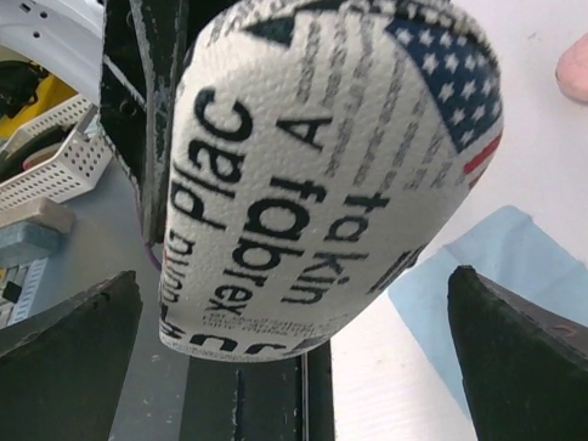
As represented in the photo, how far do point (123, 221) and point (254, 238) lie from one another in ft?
2.359

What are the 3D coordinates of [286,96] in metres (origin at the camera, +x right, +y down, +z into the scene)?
(-0.001, -0.017, 0.073)

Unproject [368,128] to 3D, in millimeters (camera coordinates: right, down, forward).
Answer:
(11, -14, 78)

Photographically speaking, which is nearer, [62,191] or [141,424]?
[141,424]

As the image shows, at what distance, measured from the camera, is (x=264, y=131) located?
78mm

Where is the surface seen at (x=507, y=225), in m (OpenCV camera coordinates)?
(0.179, 0.004, 0.439)

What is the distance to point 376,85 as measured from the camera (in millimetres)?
73

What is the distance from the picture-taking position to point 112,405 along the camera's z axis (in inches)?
4.99

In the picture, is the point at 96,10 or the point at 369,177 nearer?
the point at 369,177

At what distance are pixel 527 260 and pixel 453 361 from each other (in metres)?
0.099

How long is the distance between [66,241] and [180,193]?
82.2 centimetres

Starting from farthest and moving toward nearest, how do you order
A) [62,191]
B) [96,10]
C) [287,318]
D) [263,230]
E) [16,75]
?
[16,75], [62,191], [96,10], [287,318], [263,230]

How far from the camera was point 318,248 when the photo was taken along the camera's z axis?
100 mm

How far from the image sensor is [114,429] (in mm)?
551

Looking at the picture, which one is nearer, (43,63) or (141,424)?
(43,63)

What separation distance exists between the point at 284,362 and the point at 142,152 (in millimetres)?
354

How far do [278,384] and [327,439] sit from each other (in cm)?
7.2

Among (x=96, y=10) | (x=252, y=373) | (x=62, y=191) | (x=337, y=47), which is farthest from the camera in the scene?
(x=62, y=191)

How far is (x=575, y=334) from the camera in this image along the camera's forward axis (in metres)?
0.094

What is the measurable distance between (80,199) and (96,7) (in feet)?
1.999

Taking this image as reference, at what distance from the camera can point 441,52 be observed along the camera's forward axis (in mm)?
73

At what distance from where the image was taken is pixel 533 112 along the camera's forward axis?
48.9 cm

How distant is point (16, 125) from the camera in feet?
8.967
